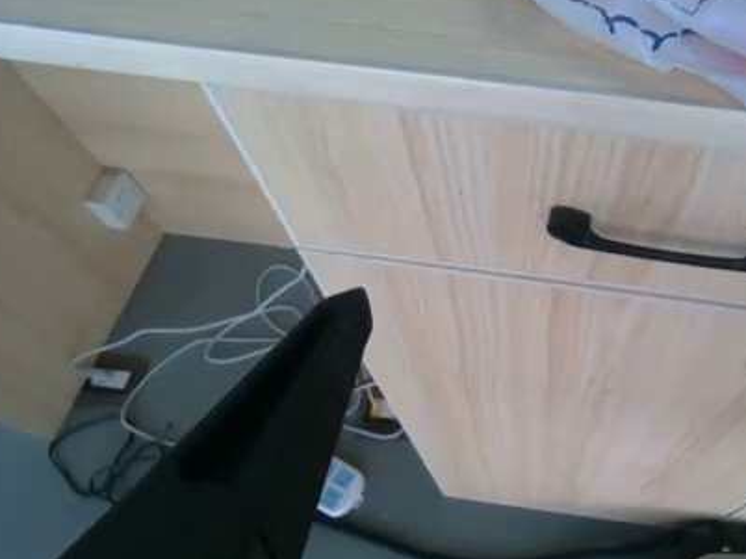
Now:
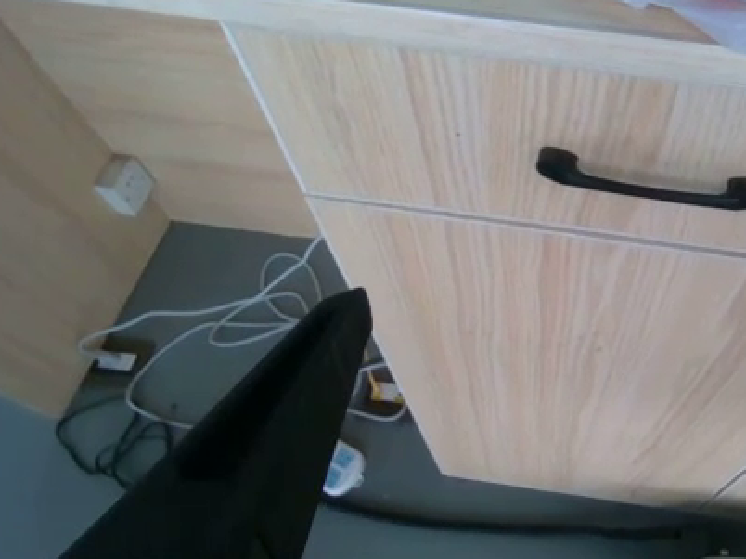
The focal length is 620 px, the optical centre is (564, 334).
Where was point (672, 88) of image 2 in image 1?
[698, 151]
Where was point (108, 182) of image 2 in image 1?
[98, 197]
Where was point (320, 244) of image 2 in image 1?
hidden
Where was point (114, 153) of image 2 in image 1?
[104, 166]
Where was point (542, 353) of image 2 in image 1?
[549, 394]
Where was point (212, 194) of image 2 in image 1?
[206, 206]
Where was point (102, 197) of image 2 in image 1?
[93, 212]
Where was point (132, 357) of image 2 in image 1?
[126, 374]
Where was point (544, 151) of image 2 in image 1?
[555, 210]
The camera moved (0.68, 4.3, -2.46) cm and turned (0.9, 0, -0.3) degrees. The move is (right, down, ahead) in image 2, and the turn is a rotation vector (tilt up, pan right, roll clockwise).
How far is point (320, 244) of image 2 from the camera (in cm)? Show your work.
Same point in image 1: hidden, so can't triangulate
Depth ≈ 122.3 cm
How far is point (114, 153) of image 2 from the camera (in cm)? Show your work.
Same point in image 1: (104, 166)
Lens distortion: small
Corrected for the turn = (104, 166) rotated by (-0.9, 0, 0.3) degrees = (107, 174)
Parallax in y = 174 - 153 = 21 px
Pixels from centre = 174 - 334 = -160 px
Depth = (focal length * move down - pixels from centre * move ahead) / parallax = (620 * 4.3 - (-160) * (-2.46)) / 21 = (2666 - 393.6) / 21 = 2272.4 / 21 = 108.2 cm
